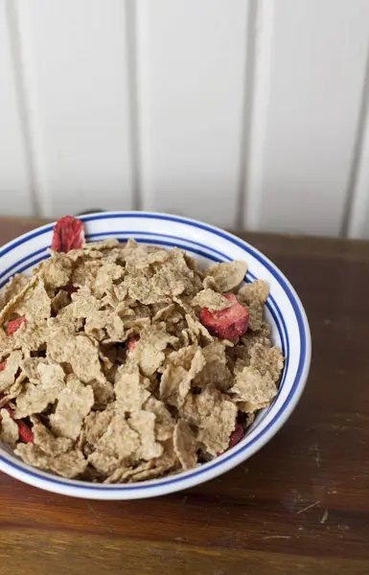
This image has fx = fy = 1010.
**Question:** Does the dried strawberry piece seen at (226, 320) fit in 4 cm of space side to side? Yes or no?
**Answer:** yes

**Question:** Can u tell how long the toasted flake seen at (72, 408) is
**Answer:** 2.4 cm

